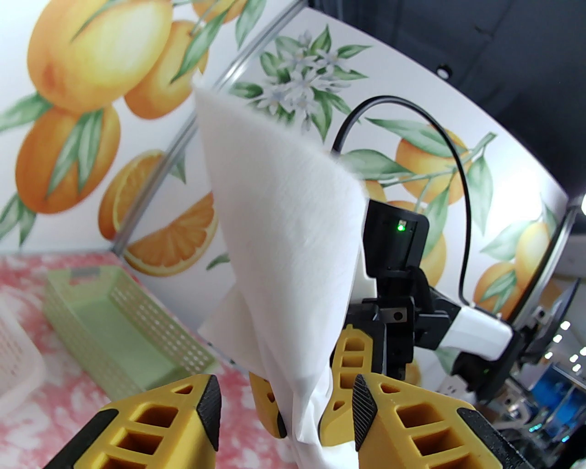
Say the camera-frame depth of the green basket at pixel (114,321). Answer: 53.1 centimeters from the camera.
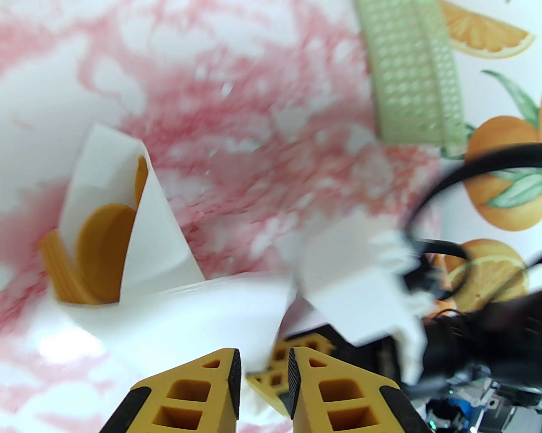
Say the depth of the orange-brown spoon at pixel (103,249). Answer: 11.4 centimeters from the camera.
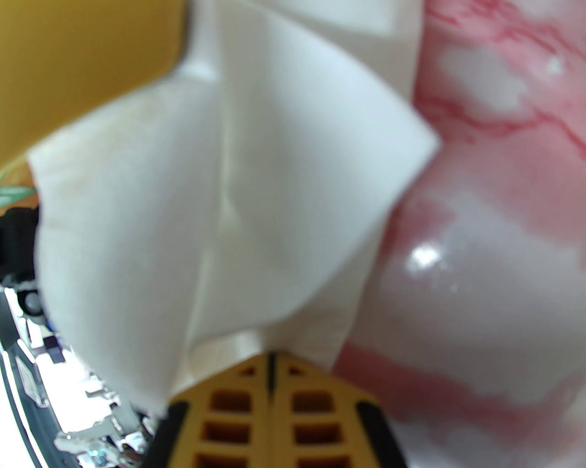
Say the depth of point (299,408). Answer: 6.9 centimeters from the camera.
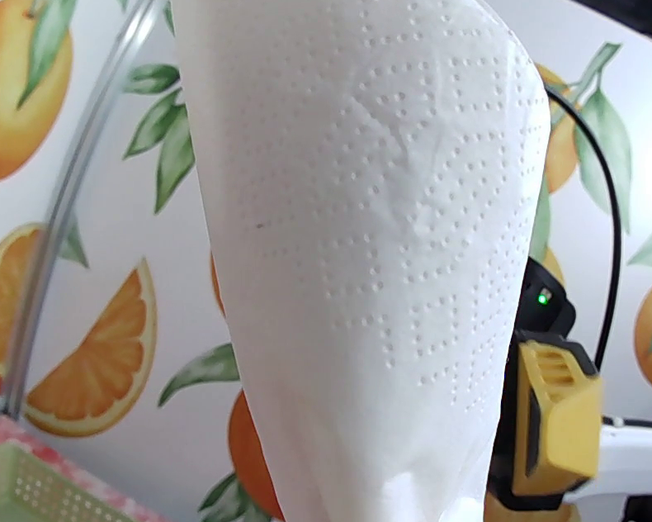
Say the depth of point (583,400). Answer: 15.7 centimeters from the camera.
